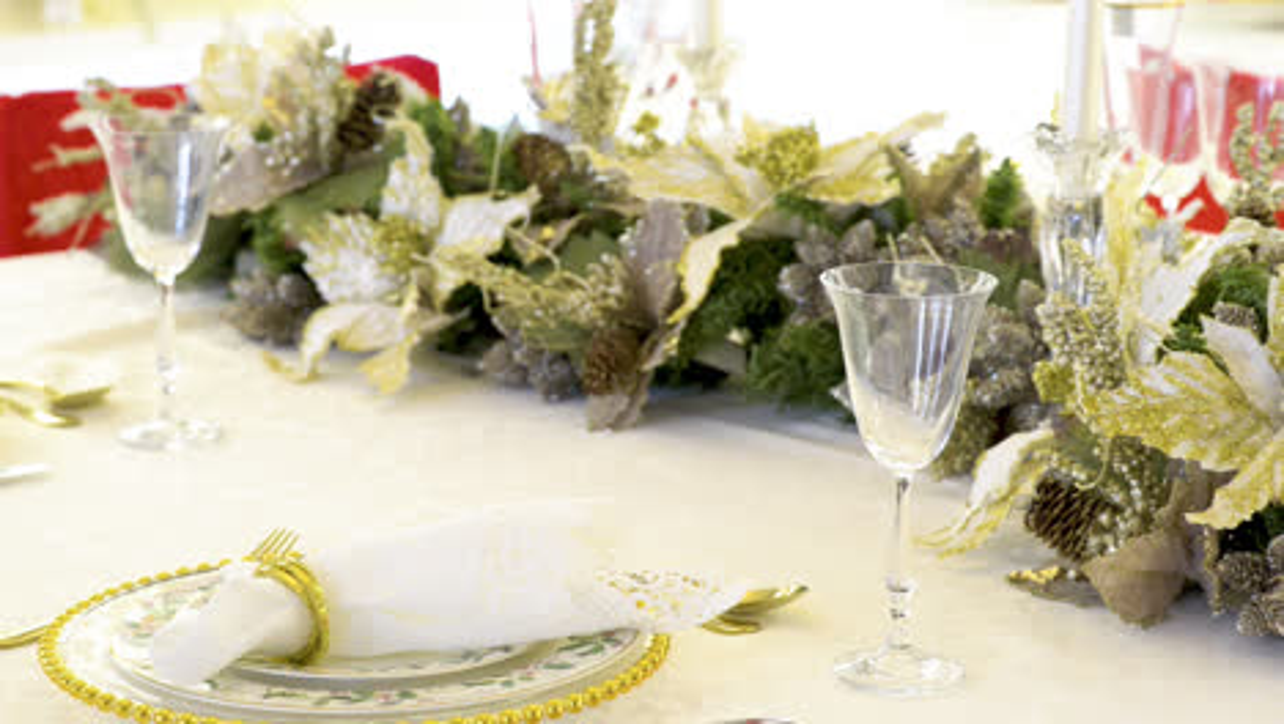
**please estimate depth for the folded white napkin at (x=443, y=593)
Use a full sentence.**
The range from the camera to the folded white napkin at (x=443, y=593) is 118 cm.

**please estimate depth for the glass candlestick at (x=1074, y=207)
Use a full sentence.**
The range from the camera to the glass candlestick at (x=1074, y=207) is 138 cm.

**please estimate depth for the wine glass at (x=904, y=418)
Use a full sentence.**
The range from the camera to the wine glass at (x=904, y=418) is 117 cm.

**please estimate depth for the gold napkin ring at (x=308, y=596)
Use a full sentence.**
The range from the camera to the gold napkin ring at (x=308, y=596) is 116 cm.

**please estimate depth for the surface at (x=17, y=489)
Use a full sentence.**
The range from the camera to the surface at (x=17, y=489) is 151 cm.

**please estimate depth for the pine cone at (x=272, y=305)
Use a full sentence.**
The range from the camera to the pine cone at (x=272, y=305) is 189 cm.

